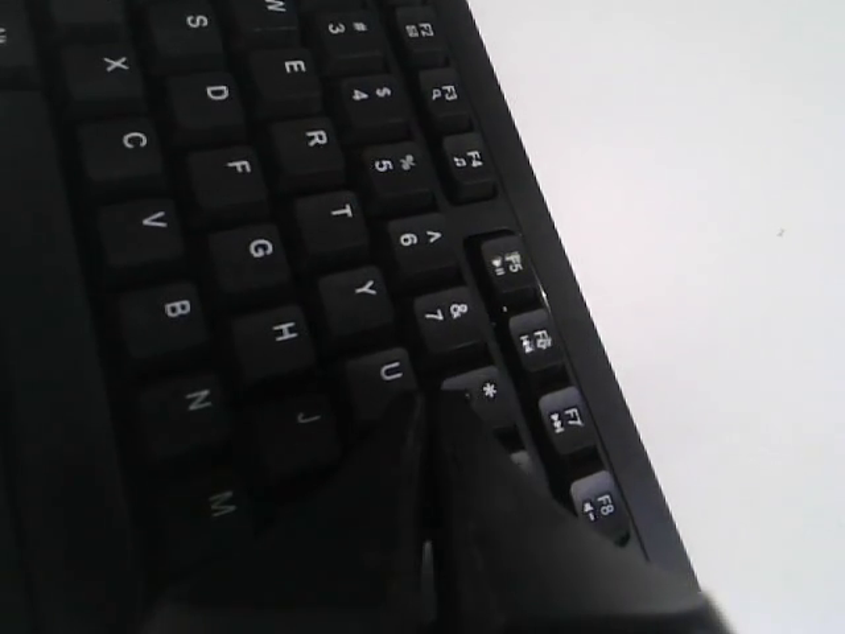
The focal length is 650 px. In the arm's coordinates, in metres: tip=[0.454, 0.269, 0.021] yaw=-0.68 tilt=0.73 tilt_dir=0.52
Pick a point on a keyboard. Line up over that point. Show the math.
Keyboard: pixel (277, 221)
Spot straight below the gripper: (407, 475)
Offset right in the image ≈ -0.030 m
Offset up in the image ≈ 0.053 m
Image right, in the arm's axes = (cos(yaw), sin(yaw)) = (cos(-0.68), sin(-0.68)) = (0.778, -0.629)
Image up, in the arm's axes = (-sin(yaw), cos(yaw)) = (0.629, 0.778)
Move = offset right × image right + offset up × image up = -0.030 × (0.778, -0.629) + 0.053 × (0.629, 0.778) = (0.010, 0.060) m
Target = tip + move = (0.454, 0.269) + (0.010, 0.060) = (0.464, 0.329) m
Distance to move = √(0.010² + 0.060²) = 0.061 m
Lined up already (within 0.02 m)? 0.061 ≥ 0.02, so no
